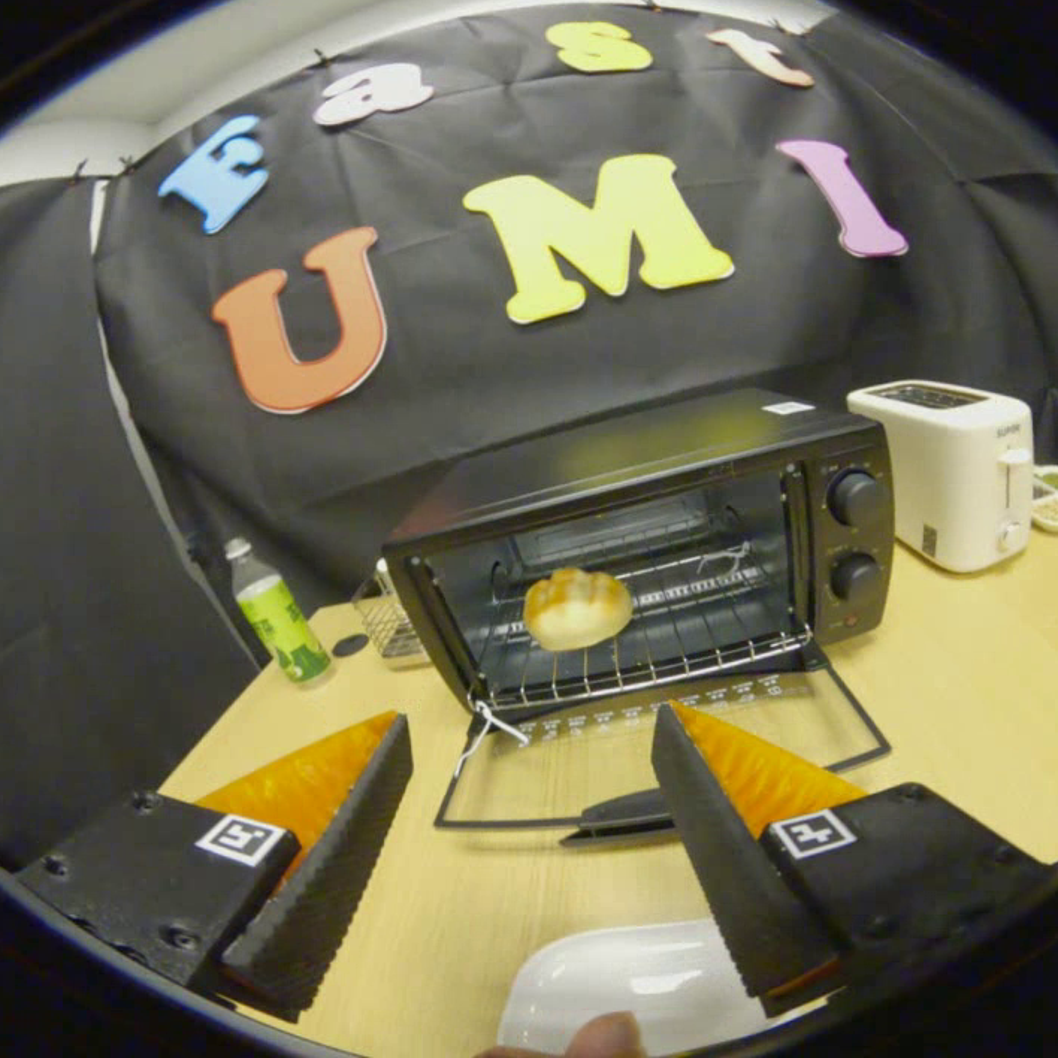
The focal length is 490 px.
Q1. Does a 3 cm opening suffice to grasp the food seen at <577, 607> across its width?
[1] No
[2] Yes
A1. 1

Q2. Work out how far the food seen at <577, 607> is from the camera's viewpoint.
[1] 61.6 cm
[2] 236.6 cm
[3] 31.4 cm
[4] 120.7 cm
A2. 3

